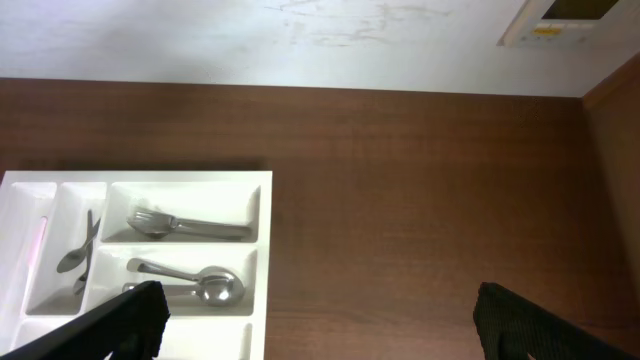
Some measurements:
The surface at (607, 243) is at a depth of 0.540 m.
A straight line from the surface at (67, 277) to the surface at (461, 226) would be 0.642 m long.
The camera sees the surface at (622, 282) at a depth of 0.517 m.
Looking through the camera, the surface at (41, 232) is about 0.537 m away.
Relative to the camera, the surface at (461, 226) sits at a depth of 0.547 m.
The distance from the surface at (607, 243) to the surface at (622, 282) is 0.062 m.
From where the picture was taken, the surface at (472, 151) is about 0.598 m away.
